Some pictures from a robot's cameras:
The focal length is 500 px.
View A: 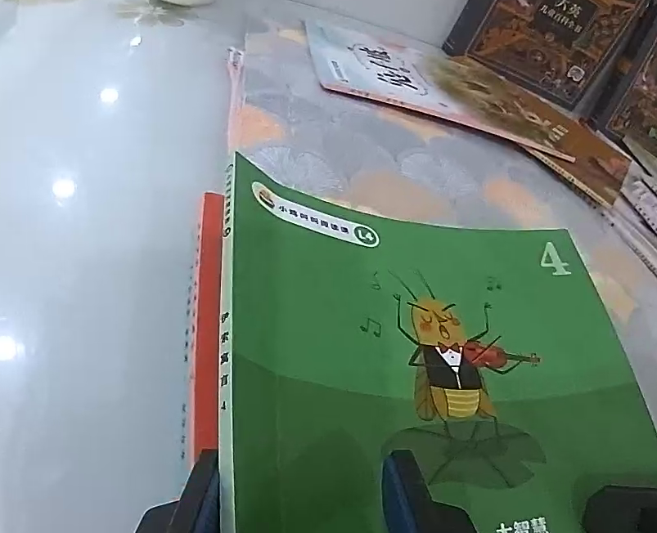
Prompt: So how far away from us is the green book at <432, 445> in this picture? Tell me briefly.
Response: Looks like 14.7 cm.

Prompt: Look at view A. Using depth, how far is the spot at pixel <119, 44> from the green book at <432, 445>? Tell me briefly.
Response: I'd say 33.9 cm.

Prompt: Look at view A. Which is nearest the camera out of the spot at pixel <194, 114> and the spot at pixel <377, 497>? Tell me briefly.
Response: Pretty sure it's the spot at pixel <377, 497>.

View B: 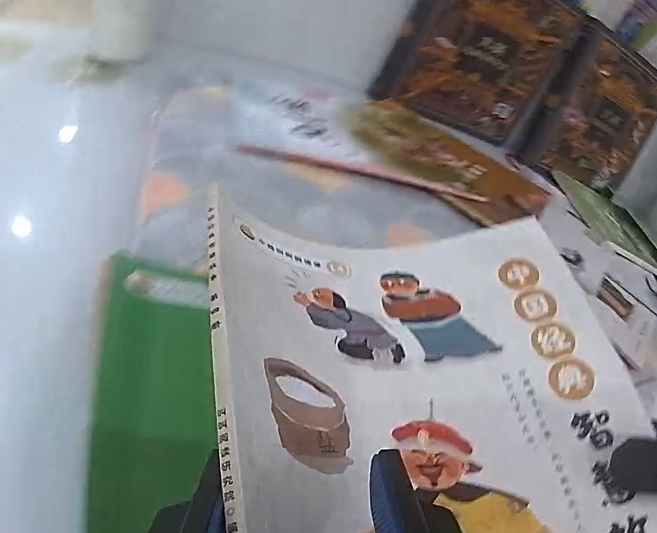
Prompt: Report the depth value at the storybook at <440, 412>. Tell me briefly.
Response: That's 16.4 cm.

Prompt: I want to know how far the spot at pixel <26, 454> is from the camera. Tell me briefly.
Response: 15.9 cm from the camera.

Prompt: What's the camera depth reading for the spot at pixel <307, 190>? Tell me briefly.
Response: Its depth is about 35.8 cm.

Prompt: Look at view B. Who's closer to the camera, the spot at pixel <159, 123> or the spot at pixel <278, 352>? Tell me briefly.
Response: Pretty sure it's the spot at pixel <278, 352>.

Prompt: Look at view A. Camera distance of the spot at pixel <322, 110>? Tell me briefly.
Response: Close to 31.6 cm.

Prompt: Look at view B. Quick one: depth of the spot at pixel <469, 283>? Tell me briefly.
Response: The spot at pixel <469, 283> sits about 20.8 cm away.

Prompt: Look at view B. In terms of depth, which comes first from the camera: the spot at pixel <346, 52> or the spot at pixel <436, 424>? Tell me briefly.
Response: Closer: the spot at pixel <436, 424>

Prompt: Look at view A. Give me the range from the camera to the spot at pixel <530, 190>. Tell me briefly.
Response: Looks like 35.2 cm.

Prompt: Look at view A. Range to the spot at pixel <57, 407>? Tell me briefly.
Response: Roughly 14.3 cm from the viewpoint.

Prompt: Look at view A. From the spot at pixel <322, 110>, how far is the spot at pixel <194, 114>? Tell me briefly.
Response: It comes to 8.4 cm.

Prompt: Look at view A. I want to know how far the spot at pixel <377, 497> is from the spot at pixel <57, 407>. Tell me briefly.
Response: It comes to 10.6 cm.

